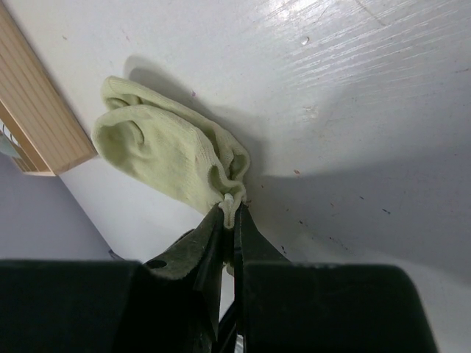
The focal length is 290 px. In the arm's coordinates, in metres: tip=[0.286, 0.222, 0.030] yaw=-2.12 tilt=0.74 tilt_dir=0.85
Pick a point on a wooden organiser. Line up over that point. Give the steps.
Wooden organiser: pixel (51, 137)
Where the gripper would land: (255, 190)
Gap right in the image ≈ -0.240 m
Gap up in the image ≈ -0.059 m (measured parallel to the ground, though from here the point appears above the landing spot)
Image right, in the arm's axes = (cos(yaw), sin(yaw)) = (cos(-2.12), sin(-2.12)) = (-0.522, -0.853)
Image up, in the arm's axes = (-sin(yaw), cos(yaw)) = (0.853, -0.522)
Move = gap right × image right + gap up × image up = -0.240 × (-0.522, -0.853) + (-0.059) × (0.853, -0.522) = (0.075, 0.236) m
Target = tip + move = (0.286, 0.222) + (0.075, 0.236) = (0.361, 0.458) m
Distance to move = √(0.075² + 0.236²) = 0.248 m
Lined up before moving (within 0.02 m)? 0.248 ≥ 0.02, so no
